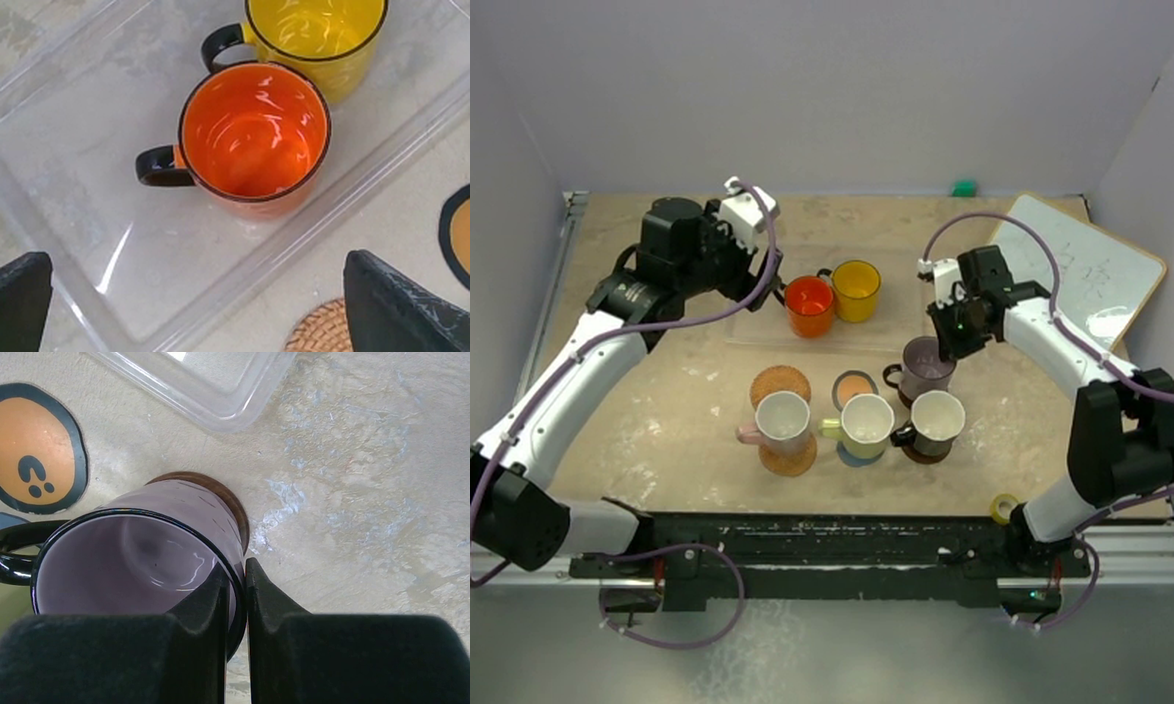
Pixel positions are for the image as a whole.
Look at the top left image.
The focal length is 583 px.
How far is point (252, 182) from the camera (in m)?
0.413
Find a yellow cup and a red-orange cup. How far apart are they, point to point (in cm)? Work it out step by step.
Yellow cup: at (314, 0), depth ≈ 42.1 cm
Red-orange cup: at (254, 135), depth ≈ 41.2 cm
Difference in the image plane ≈ 10.7 cm
Depth difference = 42.1 − 41.2 = 0.9 cm
Straight-line distance = √(difference in the image plane² + depth difference²) = √(10.7² + 0.9²) = 10.7 cm
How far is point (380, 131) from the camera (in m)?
0.422
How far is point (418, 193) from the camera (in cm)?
40.8
